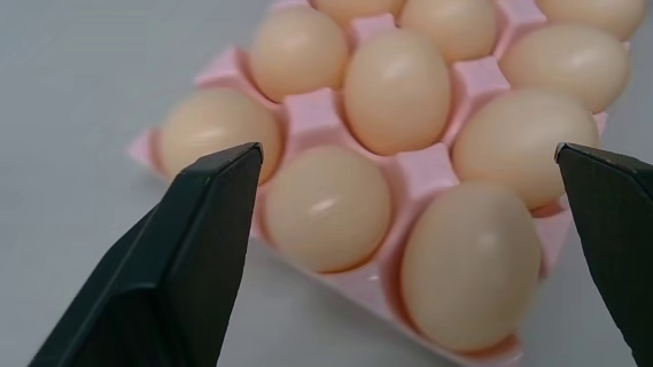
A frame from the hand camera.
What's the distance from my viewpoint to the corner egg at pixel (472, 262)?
11.4 cm
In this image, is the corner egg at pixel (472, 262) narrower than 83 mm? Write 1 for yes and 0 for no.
1
